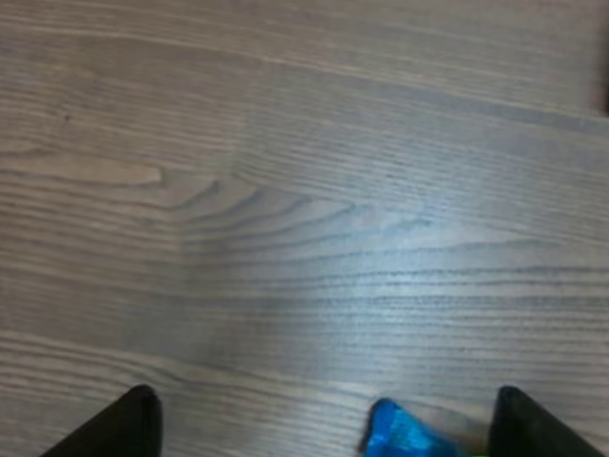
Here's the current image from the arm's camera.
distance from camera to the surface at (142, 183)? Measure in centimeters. That's 34.6cm.
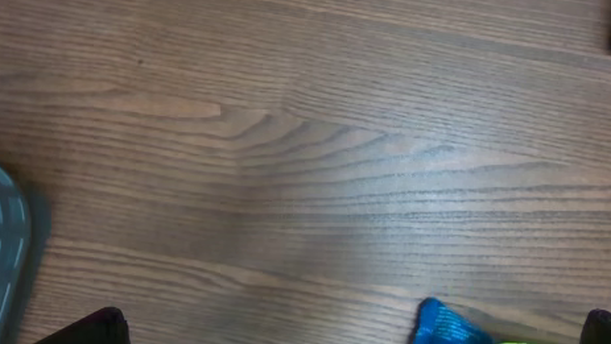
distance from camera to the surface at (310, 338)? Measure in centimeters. That's 33.1cm.
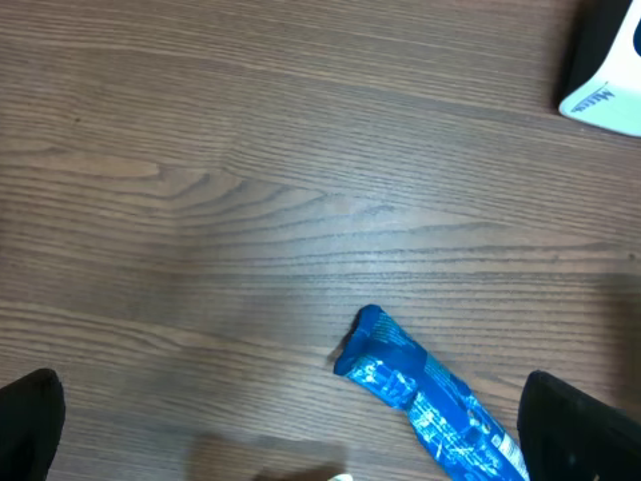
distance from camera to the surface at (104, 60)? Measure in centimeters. That's 33.0cm.
